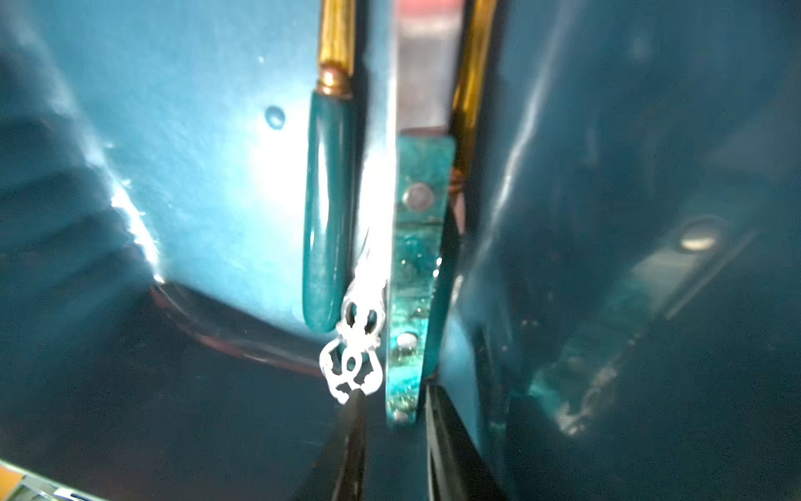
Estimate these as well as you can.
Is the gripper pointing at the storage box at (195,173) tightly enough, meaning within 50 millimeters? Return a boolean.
False
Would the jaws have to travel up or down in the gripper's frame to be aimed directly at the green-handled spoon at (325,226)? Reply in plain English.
Shift up.
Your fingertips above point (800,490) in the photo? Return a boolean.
True.
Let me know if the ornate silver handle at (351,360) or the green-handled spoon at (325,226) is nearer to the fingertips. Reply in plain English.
The ornate silver handle — that one's closer.
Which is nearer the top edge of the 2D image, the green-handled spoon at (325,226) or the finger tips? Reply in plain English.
The green-handled spoon at (325,226) is nearer the top of the 2D image than the finger tips.
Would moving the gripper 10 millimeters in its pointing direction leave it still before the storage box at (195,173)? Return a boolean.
True
